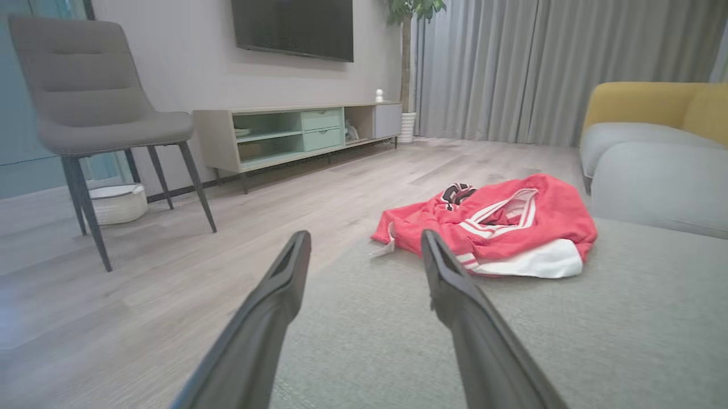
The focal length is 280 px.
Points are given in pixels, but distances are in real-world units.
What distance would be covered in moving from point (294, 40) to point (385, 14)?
1525 mm

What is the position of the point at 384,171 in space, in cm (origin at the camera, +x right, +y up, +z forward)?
(16.4, 36.7, 222.6)

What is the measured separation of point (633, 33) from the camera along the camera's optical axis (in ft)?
8.172

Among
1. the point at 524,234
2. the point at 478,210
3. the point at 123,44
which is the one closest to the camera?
the point at 524,234

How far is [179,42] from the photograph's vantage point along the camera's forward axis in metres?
1.557

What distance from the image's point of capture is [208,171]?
6.166 feet

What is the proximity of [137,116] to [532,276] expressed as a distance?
5.263 feet

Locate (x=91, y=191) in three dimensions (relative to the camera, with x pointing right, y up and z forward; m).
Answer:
(-1.380, 0.131, 1.348)

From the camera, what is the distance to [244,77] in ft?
6.307

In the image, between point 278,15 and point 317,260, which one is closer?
point 317,260

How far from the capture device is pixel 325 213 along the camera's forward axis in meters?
1.465

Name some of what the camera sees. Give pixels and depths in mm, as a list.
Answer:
- garment (500, 227): 326 mm
- white basket (116, 201): 1309 mm
- low TV cabinet (296, 133): 1980 mm
- grey chair (90, 101): 1090 mm

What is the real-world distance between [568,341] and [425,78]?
13.537ft

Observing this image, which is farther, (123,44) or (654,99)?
(654,99)

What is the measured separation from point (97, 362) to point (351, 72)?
2858 millimetres

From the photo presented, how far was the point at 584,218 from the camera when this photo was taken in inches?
13.54

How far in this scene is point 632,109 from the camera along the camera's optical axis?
2.100 metres

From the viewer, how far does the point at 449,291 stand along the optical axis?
3.09 inches
